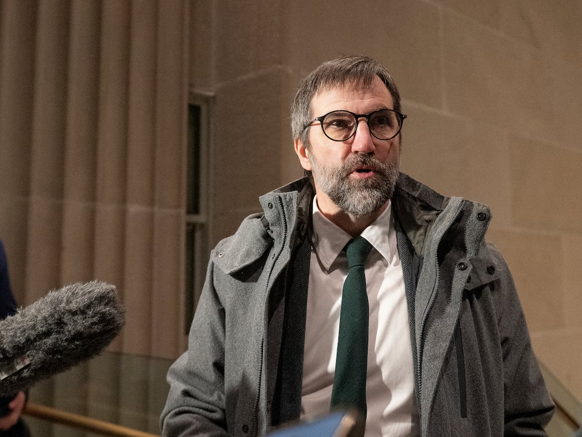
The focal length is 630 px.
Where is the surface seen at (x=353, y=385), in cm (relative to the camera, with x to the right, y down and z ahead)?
(15, 40, 148)

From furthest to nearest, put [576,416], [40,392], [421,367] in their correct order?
[576,416], [40,392], [421,367]

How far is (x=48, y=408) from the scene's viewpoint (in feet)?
7.91

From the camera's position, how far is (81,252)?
2589 millimetres

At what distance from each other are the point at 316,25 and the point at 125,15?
2.84 feet

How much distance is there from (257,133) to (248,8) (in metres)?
0.60

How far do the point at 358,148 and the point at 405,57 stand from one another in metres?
1.96

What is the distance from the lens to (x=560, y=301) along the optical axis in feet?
13.9

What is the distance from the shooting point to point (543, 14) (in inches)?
177

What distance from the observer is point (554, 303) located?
4190 millimetres

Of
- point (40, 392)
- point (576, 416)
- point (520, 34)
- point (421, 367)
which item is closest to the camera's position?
point (421, 367)

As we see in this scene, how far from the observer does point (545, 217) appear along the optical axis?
14.0 ft

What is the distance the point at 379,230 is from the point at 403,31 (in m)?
2.12

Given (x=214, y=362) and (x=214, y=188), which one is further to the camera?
(x=214, y=188)

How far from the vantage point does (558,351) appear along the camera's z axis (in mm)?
4138

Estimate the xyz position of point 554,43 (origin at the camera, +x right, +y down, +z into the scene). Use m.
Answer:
(1.93, -1.28, 4.55)

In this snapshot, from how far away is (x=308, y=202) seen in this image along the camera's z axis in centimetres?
180

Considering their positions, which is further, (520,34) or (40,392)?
(520,34)

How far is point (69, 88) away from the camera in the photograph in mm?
2589

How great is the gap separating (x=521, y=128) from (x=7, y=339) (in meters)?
3.73

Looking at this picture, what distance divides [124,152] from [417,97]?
1657 mm

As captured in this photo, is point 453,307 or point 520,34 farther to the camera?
point 520,34

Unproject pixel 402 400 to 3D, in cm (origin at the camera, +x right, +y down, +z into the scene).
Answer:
(27, 44, 150)
